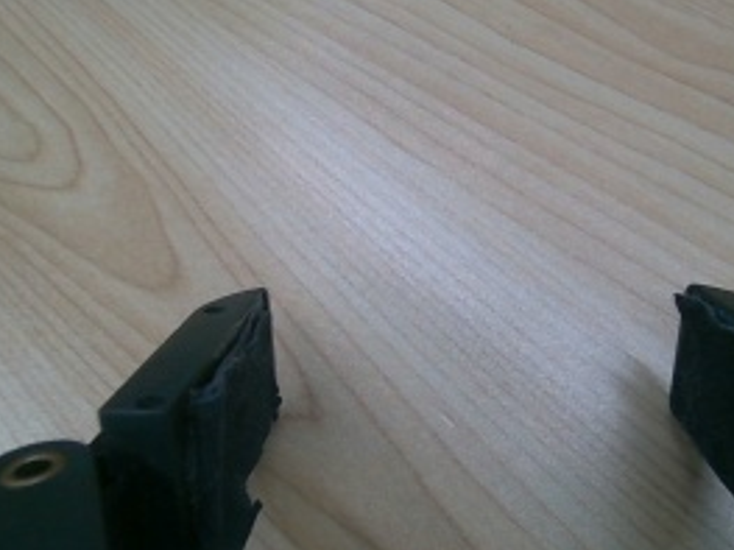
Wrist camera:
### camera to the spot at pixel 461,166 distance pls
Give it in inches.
5.2 inches

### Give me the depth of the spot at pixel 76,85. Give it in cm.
15.4 centimetres

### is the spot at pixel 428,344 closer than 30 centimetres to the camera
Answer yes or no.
Yes

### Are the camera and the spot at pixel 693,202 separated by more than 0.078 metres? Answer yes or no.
Yes

